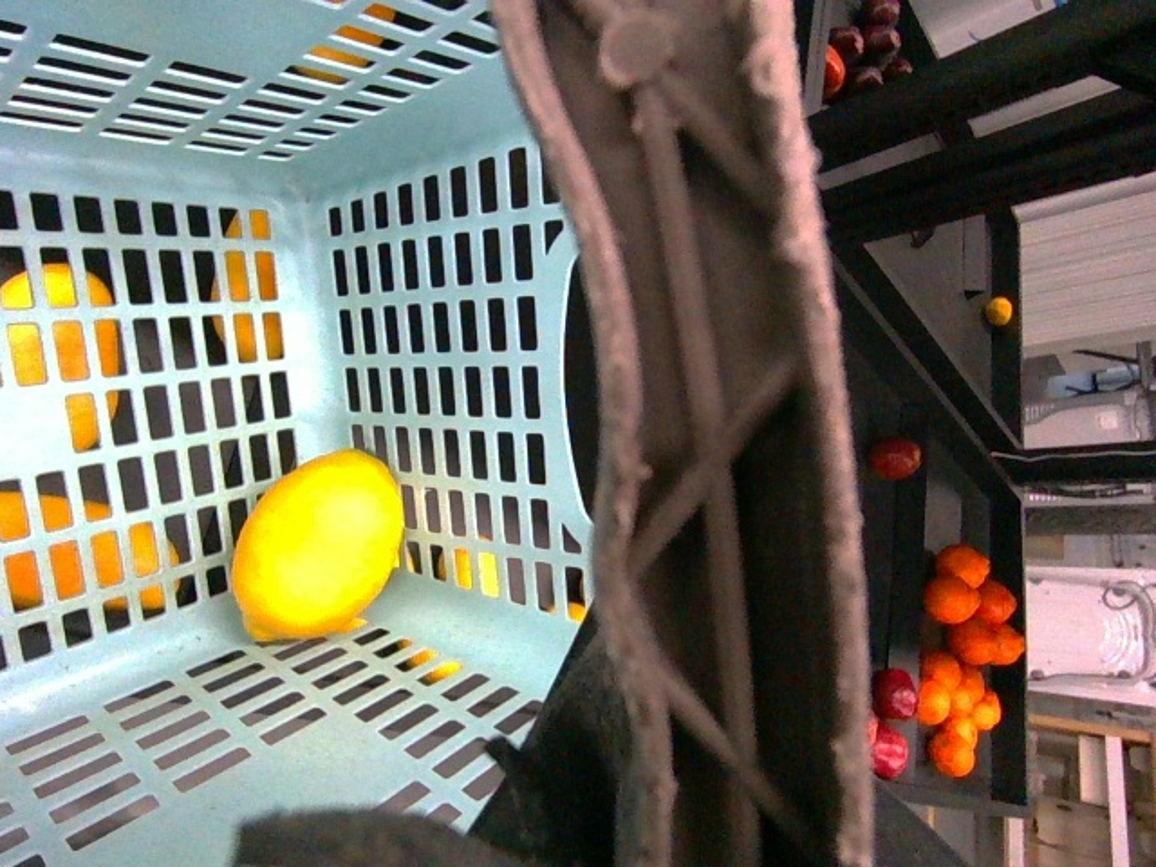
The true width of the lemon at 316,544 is 0.07 meters.
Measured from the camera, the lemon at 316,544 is 0.30 meters away.
